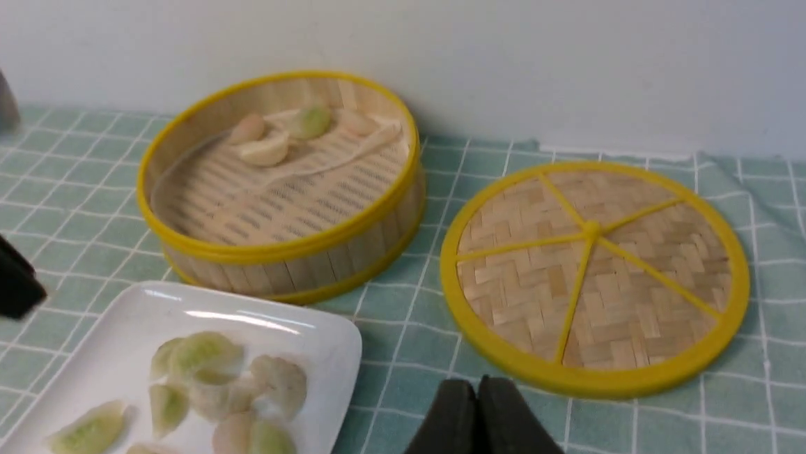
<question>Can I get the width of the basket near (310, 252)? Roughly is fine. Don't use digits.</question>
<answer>twenty-five centimetres</answer>
